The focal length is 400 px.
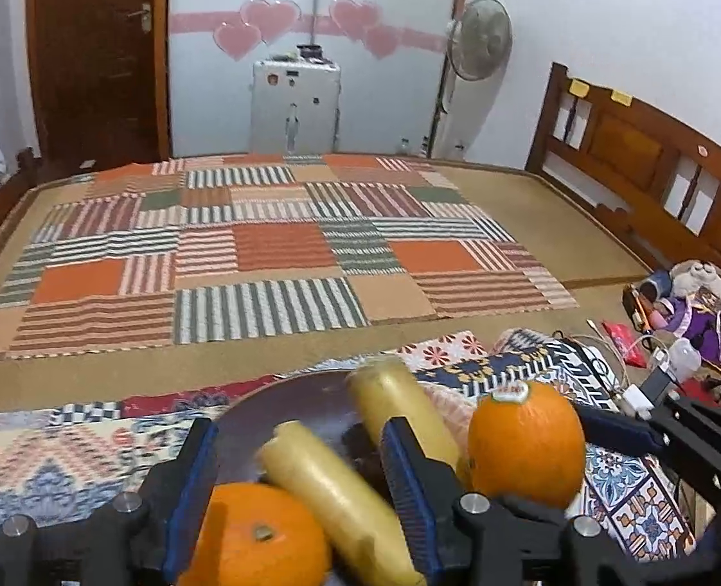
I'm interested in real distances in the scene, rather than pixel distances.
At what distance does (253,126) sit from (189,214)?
895 mm

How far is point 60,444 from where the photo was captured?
7.06 inches

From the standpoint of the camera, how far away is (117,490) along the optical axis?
16.8 centimetres

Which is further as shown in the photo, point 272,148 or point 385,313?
point 272,148

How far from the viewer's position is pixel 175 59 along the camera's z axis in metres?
1.460

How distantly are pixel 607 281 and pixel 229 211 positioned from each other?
0.949 metres

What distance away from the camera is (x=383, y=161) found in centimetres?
124.3

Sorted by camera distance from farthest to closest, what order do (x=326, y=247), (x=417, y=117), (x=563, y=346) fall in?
(x=417, y=117) → (x=326, y=247) → (x=563, y=346)

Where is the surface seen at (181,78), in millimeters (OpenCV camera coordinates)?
(-795, -1038, 1528)

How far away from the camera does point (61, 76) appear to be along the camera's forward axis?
1596mm

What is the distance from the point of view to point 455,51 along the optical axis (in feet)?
4.564

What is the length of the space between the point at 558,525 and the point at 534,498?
0.176 feet

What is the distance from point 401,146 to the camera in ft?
6.978

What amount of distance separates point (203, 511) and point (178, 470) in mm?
14

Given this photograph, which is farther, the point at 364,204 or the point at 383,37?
the point at 383,37

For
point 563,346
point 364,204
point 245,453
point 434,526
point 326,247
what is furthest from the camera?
point 364,204

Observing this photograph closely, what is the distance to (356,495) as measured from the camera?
0.519 ft

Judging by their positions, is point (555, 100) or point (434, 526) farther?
point (555, 100)

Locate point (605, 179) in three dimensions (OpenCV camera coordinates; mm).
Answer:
(910, -428, 1210)

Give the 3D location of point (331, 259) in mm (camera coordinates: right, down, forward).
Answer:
(-51, -62, 719)

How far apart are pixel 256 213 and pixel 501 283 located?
53.0 centimetres

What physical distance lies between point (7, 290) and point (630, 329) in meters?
1.275

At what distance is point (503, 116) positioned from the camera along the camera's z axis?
169.0 cm
